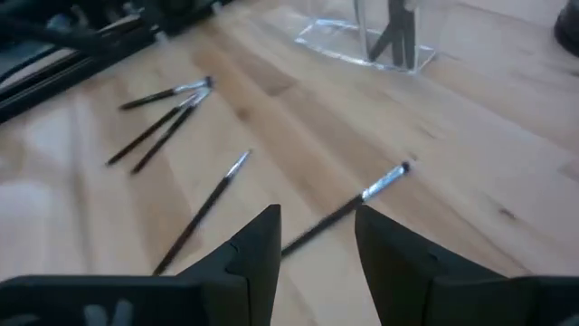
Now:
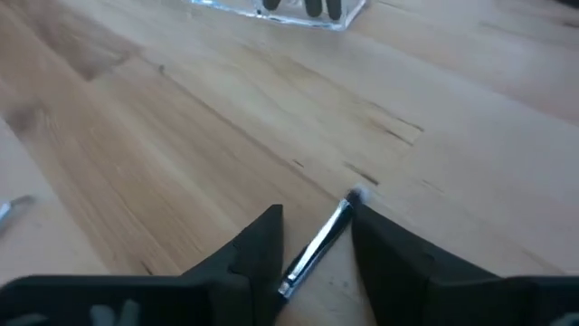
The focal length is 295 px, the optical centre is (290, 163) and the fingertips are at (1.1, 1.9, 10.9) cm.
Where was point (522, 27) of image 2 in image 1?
[542, 76]
